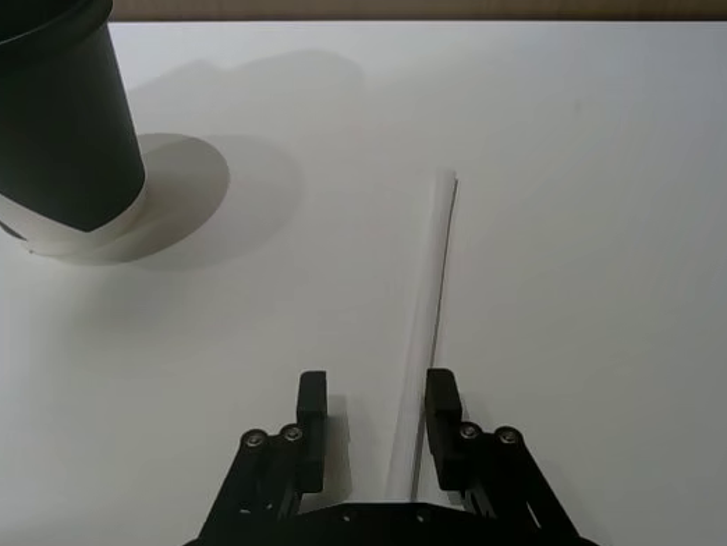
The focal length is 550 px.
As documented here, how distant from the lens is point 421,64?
1.069 feet

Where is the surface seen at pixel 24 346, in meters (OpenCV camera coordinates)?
(-0.130, 0.028, 0.202)

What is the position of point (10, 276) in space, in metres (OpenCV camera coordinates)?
(-0.150, 0.001, 0.225)

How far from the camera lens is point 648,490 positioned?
6.52 inches

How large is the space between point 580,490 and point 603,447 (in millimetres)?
18

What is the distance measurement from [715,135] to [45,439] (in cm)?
32.3

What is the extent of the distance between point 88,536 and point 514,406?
0.454ft

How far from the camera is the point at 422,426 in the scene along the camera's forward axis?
0.181 metres

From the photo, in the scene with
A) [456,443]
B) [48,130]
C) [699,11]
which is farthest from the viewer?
[699,11]

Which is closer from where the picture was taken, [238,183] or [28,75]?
[28,75]

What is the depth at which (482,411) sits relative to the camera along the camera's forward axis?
182 millimetres

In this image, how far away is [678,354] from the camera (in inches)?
7.74

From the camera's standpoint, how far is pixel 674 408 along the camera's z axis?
0.183 meters

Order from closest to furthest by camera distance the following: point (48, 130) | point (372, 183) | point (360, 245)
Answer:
point (48, 130) → point (360, 245) → point (372, 183)

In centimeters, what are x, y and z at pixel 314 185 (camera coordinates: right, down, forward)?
(-2.3, -4.1, 25.7)

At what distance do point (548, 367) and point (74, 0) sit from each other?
201 mm

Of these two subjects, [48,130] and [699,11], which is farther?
[699,11]

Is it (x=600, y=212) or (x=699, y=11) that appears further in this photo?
(x=699, y=11)

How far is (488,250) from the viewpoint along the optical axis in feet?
0.753

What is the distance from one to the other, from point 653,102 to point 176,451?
11.36 inches

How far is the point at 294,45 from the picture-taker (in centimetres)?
34.9

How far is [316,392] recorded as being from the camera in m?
0.168

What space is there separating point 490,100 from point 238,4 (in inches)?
7.84
